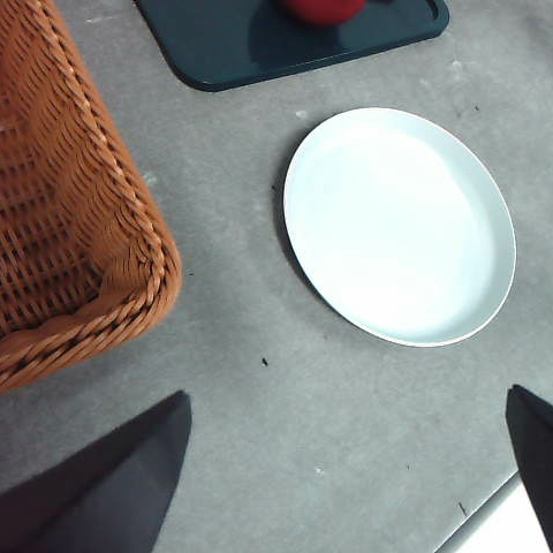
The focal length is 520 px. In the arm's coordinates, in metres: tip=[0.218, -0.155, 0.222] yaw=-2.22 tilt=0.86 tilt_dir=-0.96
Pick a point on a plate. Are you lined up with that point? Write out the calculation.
Plate: at (400, 225)
Going straight down, the gripper lands at: (233, 478)
Offset right in the picture ≈ 0.107 m
Offset up in the picture ≈ 0.180 m
Picture right, in the arm's axes = (cos(yaw), sin(yaw)) = (cos(-2.22), sin(-2.22)) = (-0.605, -0.797)
Picture up, in the arm's axes = (-sin(yaw), cos(yaw)) = (0.797, -0.605)
Move = offset right × picture right + offset up × picture up = 0.107 × (-0.605, -0.797) + 0.180 × (0.797, -0.605) = (0.079, -0.194) m
Target = tip + move = (0.218, -0.155) + (0.079, -0.194) = (0.297, -0.349) m
Distance to move = √(0.079² + (-0.194)²) = 0.209 m
Lined up (within 0.02 m)? 0.209 ≥ 0.02, so no
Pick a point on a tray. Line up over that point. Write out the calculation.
Tray: at (262, 46)
Going straight down, the gripper lands at: (233, 478)
Offset right in the picture ≈ -0.009 m (measured parallel to the ground, though from here the point appears right of the landing spot)
Offset up in the picture ≈ 0.307 m
Picture right, in the arm's axes = (cos(yaw), sin(yaw)) = (cos(-2.22), sin(-2.22)) = (-0.605, -0.797)
Picture up, in the arm's axes = (-sin(yaw), cos(yaw)) = (0.797, -0.605)
Move = offset right × picture right + offset up × picture up = -0.009 × (-0.605, -0.797) + 0.307 × (0.797, -0.605) = (0.250, -0.179) m
Target = tip + move = (0.218, -0.155) + (0.250, -0.179) = (0.468, -0.334) m
Distance to move = √(0.250² + (-0.179)²) = 0.307 m
Lined up before moving (within 0.02 m)? 0.307 ≥ 0.02, so no
